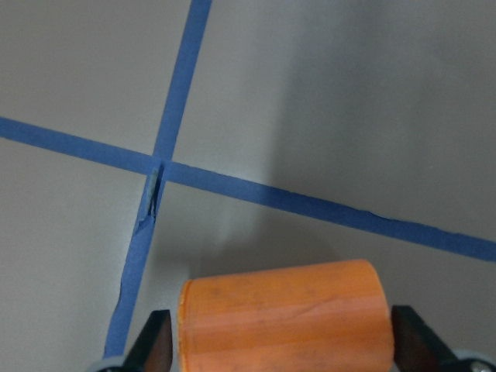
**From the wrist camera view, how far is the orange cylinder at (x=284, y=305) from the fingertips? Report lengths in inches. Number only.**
1.0

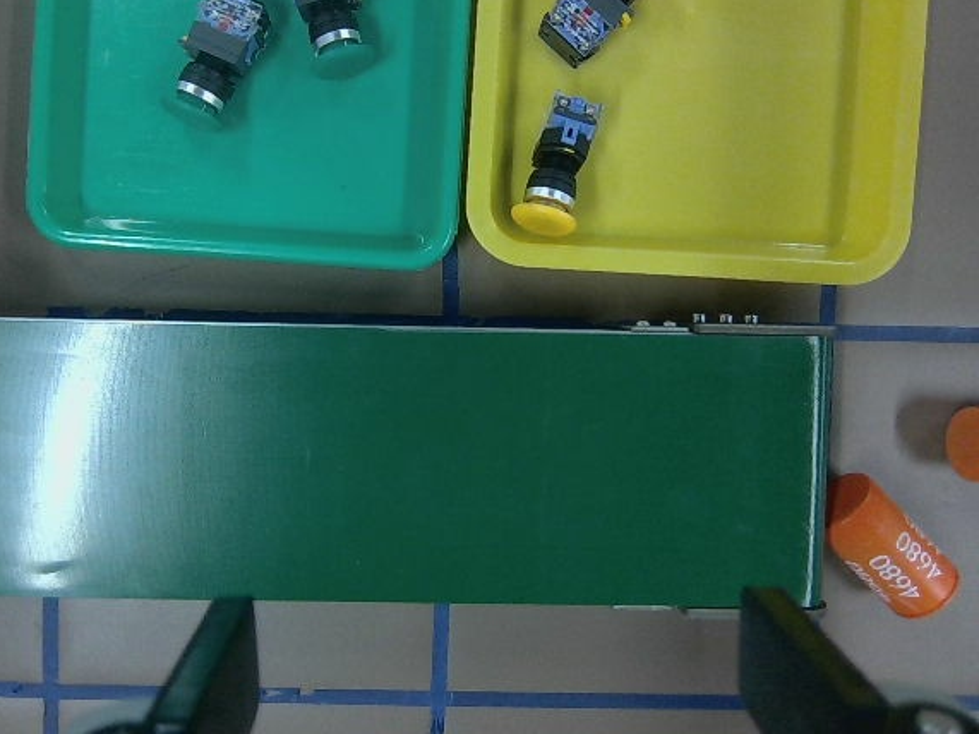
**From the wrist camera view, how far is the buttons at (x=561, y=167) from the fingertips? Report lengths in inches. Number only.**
13.2

